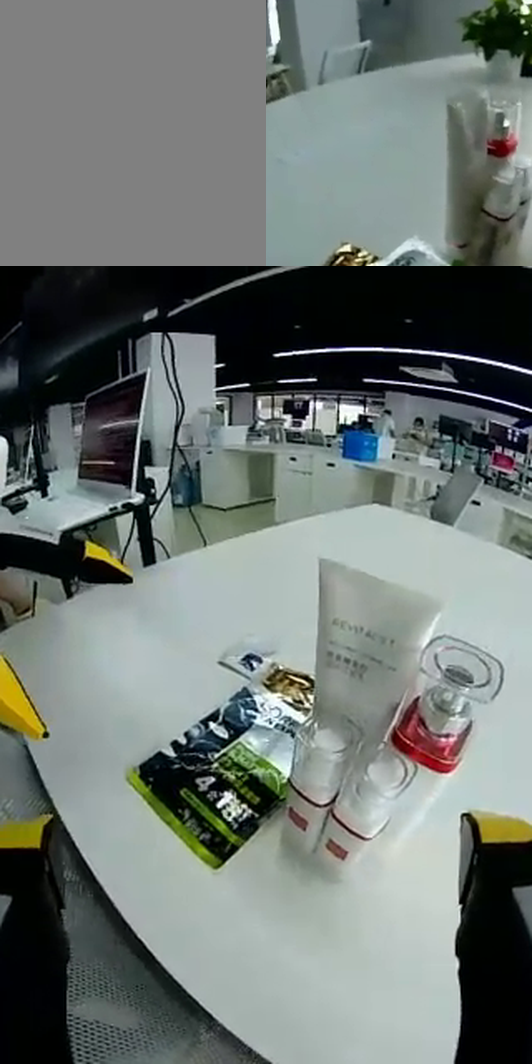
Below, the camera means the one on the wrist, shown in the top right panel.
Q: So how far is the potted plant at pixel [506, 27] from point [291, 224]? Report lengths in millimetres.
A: 942
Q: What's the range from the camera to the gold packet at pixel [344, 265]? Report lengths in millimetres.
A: 281
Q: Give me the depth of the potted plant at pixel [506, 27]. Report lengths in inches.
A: 36.2
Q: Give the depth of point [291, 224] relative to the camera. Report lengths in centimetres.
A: 35.8
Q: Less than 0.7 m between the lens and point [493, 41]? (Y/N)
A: N
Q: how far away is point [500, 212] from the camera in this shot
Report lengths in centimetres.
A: 21.7
